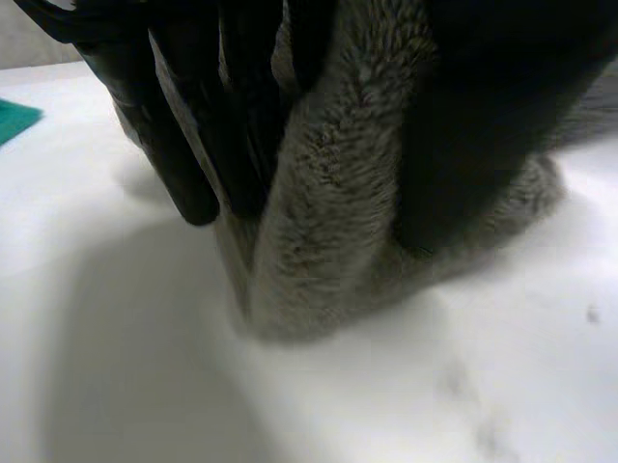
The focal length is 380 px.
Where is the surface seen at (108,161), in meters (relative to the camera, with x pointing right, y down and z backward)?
(-0.115, -0.042, -0.215)

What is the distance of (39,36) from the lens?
51.8 centimetres

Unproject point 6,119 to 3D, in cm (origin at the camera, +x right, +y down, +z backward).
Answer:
(-20.9, -8.0, -25.8)

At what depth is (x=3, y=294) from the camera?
5.30 inches

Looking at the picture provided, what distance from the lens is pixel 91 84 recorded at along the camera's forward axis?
38.1 centimetres

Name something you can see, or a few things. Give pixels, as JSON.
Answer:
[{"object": "table", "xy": [117, 367]}]

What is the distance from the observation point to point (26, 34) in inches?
20.06

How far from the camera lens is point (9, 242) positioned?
151 mm

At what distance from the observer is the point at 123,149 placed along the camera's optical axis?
228mm

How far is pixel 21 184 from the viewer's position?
188 millimetres

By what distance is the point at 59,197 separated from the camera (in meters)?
0.181
